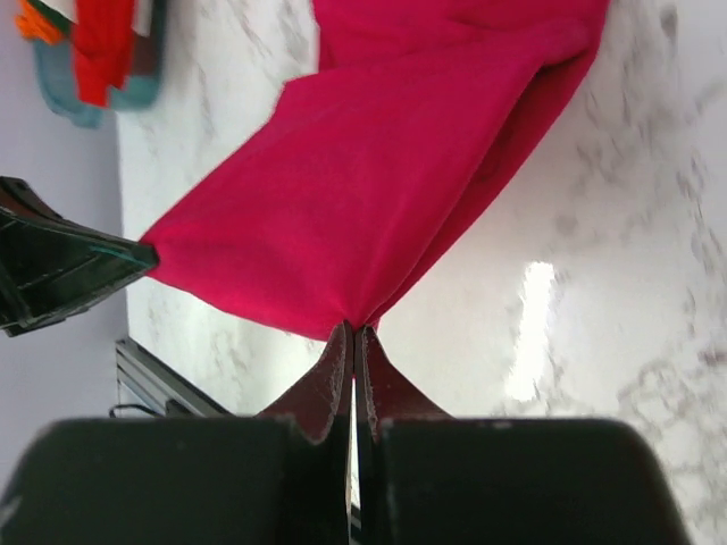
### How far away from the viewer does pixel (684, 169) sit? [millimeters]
around 215 mm

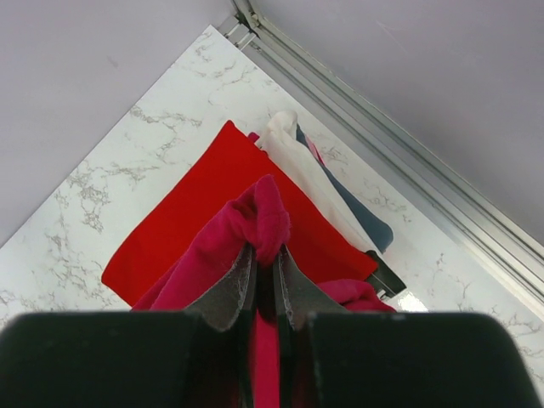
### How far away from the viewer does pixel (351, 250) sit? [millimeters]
around 307 mm

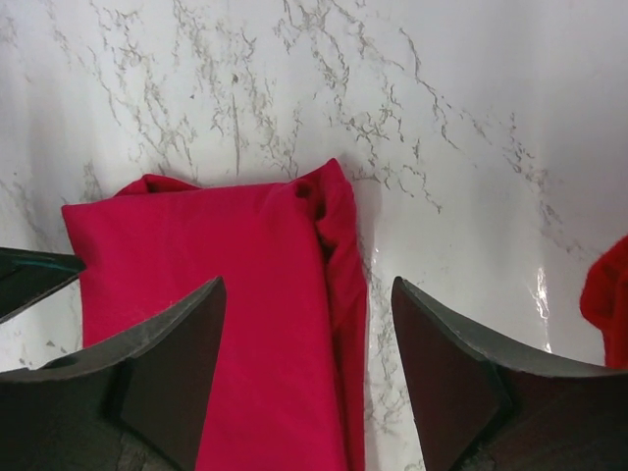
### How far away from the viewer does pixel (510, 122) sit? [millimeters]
around 184 mm

